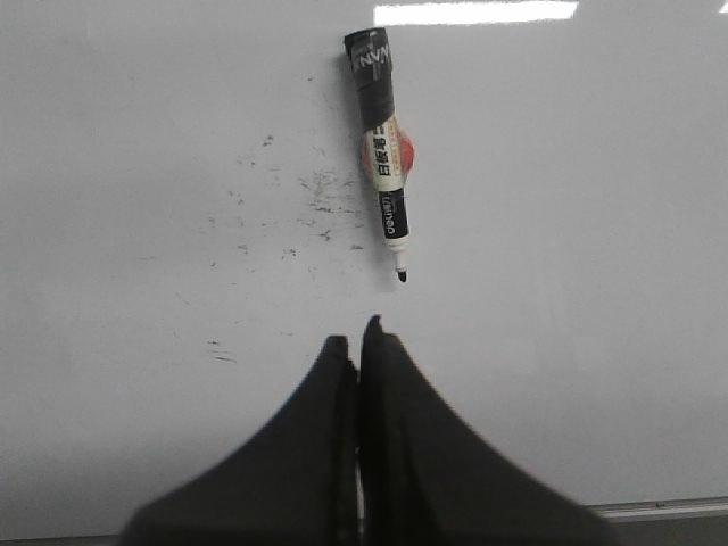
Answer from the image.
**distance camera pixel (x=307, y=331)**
I'd estimate 35.6 cm.

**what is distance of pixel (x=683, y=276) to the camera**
Estimated at 35.5 cm.

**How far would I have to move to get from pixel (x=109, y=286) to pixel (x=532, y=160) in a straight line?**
Estimated: 26.1 cm.

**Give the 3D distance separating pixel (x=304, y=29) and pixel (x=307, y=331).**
approx 18.0 cm

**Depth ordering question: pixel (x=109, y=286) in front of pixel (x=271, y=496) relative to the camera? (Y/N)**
N

